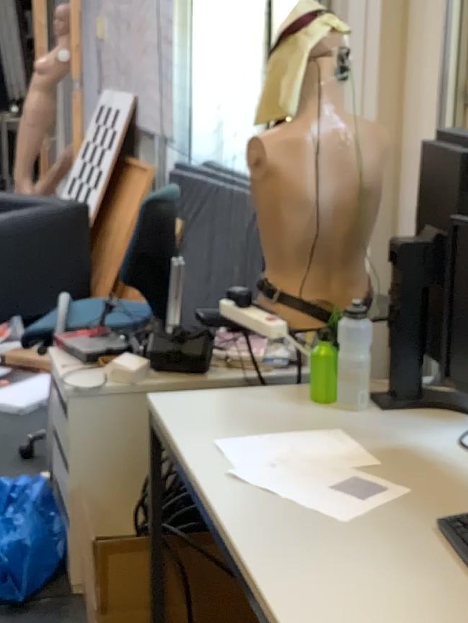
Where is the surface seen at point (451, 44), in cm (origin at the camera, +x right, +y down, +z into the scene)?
(58, -72, 312)

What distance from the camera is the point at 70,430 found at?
3.32 m

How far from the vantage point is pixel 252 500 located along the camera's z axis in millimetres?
2165

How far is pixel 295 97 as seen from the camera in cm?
290

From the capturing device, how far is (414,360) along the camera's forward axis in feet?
8.85

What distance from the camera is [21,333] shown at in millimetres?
4525

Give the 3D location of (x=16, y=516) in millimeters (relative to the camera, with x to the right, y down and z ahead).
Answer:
(-648, 610, 3429)

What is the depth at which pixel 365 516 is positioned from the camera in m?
2.12

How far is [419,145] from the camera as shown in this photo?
314 cm

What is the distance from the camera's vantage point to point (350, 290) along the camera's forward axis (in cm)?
296

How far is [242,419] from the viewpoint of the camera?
103 inches

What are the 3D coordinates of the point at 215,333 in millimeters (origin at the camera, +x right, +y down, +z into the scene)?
(-52, 61, 3222)
